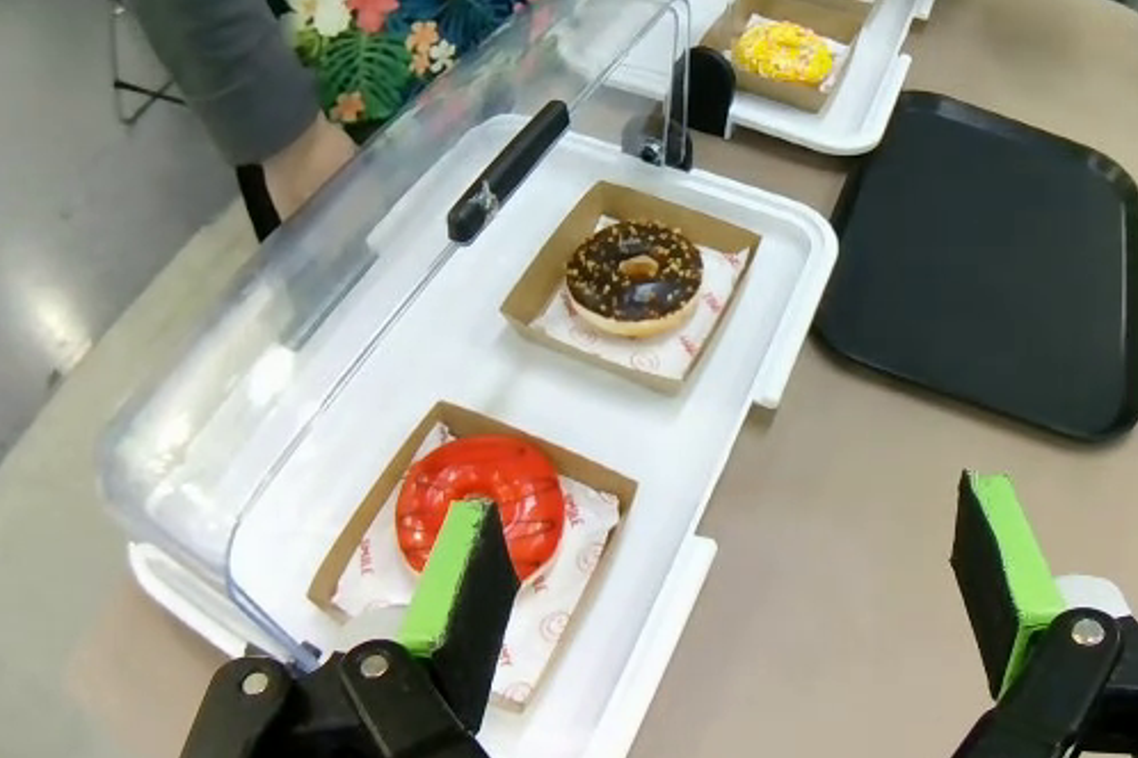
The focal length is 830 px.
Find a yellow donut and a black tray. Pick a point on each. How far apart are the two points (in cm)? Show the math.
Yellow donut: pixel (773, 51), depth ≈ 74.2 cm
Black tray: pixel (988, 279), depth ≈ 61.8 cm
Gap across the image ≈ 25.9 cm
Depth gap = 74.2 − 61.8 = 12.4 cm
Distance = √(gap across the image² + depth gap²) = √(25.9² + 12.4²) = 28.7 cm
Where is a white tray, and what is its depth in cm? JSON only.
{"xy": [449, 348], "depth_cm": 52.9}
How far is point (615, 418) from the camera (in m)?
0.504
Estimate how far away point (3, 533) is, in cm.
109.4
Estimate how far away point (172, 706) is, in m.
0.354
